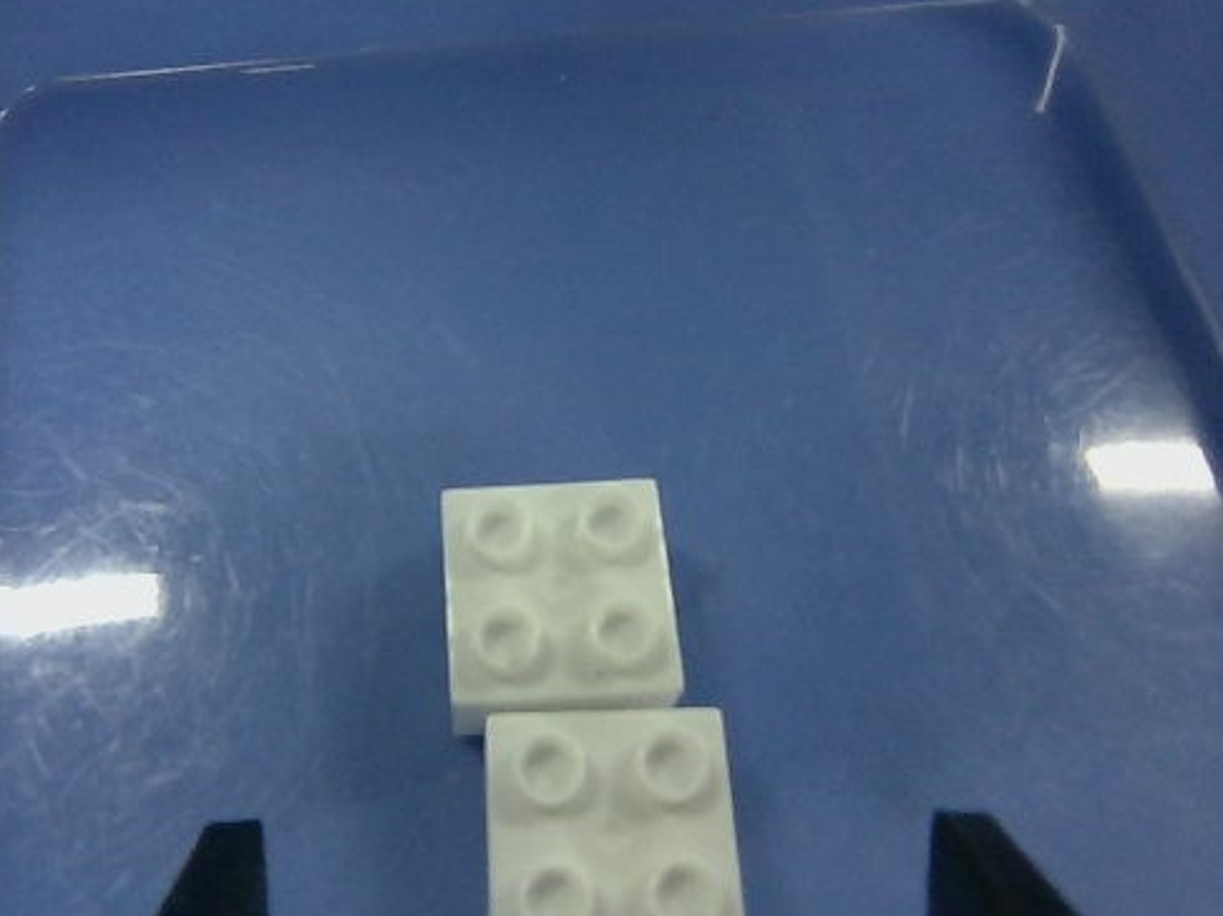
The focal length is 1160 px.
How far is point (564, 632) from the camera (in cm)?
16.2
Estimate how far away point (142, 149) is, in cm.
22.2
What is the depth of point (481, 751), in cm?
17.1
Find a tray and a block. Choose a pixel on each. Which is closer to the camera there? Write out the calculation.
Tray: at (821, 179), depth ≈ 22.2 cm
Block: at (610, 819), depth ≈ 15.0 cm
Depths: 15.0 < 22.2
Closer: block
